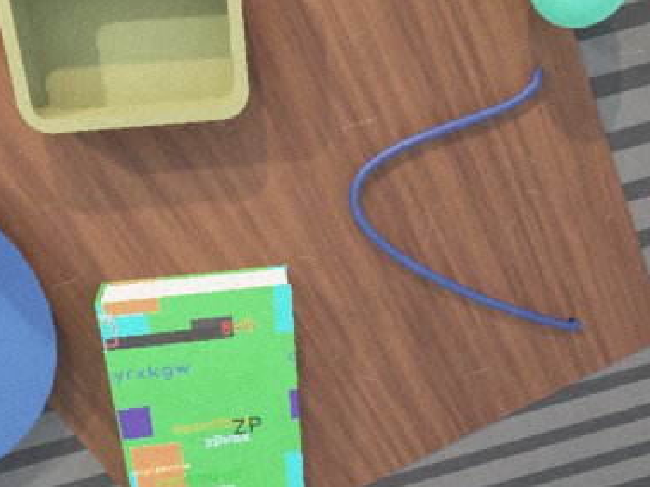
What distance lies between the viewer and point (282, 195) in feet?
1.390

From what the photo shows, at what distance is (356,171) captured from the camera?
42.6 centimetres

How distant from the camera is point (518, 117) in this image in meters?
0.431

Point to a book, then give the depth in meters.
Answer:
(205, 389), 0.437 meters

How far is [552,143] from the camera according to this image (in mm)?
442

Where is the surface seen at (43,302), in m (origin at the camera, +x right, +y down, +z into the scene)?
(-0.179, 0.037, 0.403)

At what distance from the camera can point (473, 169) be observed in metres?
0.439

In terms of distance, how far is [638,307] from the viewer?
19.91 inches

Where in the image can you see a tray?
(124, 40)

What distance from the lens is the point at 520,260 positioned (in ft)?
1.551

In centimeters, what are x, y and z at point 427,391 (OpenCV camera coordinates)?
(7.8, 11.4, 50.4)

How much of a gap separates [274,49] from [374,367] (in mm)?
241

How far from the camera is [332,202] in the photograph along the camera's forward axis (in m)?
0.431
